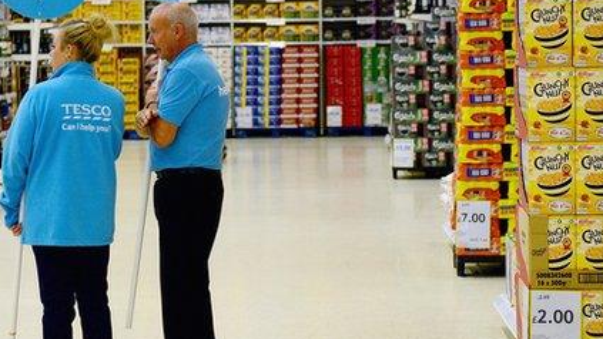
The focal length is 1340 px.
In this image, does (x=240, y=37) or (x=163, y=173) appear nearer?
(x=163, y=173)

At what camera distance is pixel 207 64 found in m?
5.34

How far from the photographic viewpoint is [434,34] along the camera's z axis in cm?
1317

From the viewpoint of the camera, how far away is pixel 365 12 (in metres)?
21.0

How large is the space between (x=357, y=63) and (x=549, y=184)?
50.6 ft

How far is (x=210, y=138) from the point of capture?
17.4 feet

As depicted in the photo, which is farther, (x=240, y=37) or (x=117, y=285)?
(x=240, y=37)

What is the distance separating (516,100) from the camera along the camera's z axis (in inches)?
229

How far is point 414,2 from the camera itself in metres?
15.0

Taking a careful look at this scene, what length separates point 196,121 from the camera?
528cm

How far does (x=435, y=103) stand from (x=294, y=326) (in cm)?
704

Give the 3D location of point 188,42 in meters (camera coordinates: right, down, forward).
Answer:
(-0.45, -0.51, 5.38)

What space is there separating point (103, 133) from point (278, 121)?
51.9ft

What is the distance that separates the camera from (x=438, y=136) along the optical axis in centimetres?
1419

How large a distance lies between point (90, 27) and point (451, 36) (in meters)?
8.15

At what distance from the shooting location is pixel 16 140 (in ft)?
16.3

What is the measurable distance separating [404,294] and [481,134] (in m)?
1.35

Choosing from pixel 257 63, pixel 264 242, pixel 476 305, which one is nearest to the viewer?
pixel 476 305

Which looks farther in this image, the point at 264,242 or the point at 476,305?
the point at 264,242

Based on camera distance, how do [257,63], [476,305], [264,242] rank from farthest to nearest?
[257,63]
[264,242]
[476,305]

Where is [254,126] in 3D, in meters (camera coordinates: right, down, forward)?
(-0.73, -0.67, 20.79)

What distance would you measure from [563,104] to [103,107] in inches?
74.2

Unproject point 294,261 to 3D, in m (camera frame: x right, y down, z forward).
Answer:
(-0.05, 0.63, 9.16)
